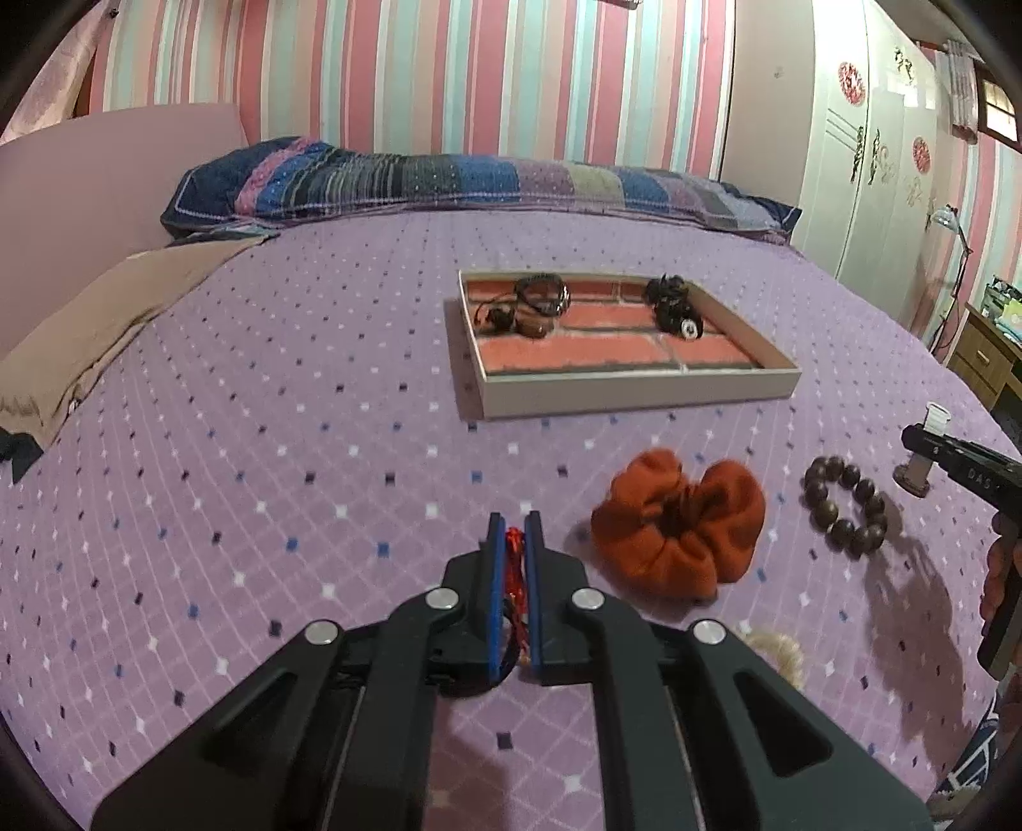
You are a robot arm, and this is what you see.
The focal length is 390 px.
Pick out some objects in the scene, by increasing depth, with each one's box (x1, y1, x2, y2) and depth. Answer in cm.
orange scrunchie: [591, 449, 765, 599]; 19.1 cm
shallow white box: [459, 271, 801, 419]; 27.7 cm
black hair clip: [643, 274, 704, 340]; 44.7 cm
black hair tie: [514, 273, 571, 318]; 45.8 cm
striped blue blanket: [161, 137, 800, 244]; 88.3 cm

